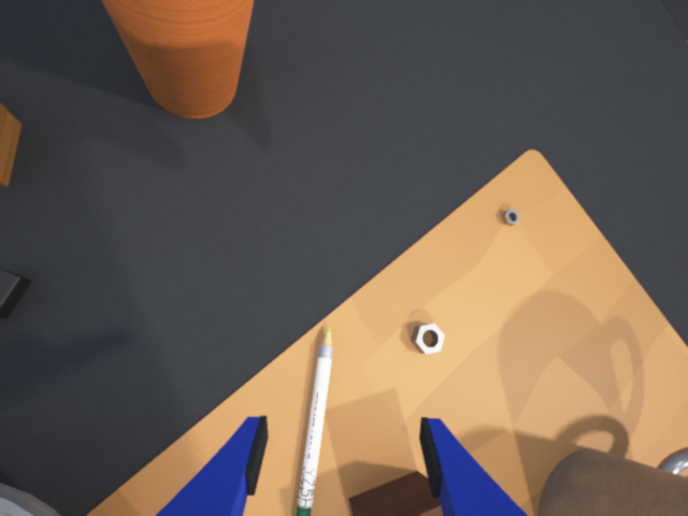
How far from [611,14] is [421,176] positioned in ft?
0.81

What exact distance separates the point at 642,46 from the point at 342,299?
347 millimetres

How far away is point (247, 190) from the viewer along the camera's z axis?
23.5 cm

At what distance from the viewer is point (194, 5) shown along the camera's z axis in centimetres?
14.5

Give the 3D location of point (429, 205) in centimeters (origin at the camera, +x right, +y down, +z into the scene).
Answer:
(5.6, -3.4, 26.5)

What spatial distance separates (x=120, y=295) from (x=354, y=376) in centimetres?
13.1

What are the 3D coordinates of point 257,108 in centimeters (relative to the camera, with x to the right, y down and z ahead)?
(-5.2, -9.1, 24.5)

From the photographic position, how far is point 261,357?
0.22 m

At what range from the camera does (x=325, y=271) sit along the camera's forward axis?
0.24 m

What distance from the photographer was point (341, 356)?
23.0cm

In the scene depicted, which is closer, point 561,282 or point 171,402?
point 171,402

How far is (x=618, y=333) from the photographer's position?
0.935ft

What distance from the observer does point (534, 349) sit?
0.27 metres

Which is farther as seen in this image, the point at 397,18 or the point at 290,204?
the point at 397,18

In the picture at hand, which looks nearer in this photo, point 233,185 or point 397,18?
point 233,185

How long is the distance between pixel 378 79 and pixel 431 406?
0.21 metres

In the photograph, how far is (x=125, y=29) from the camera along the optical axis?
16.5 cm
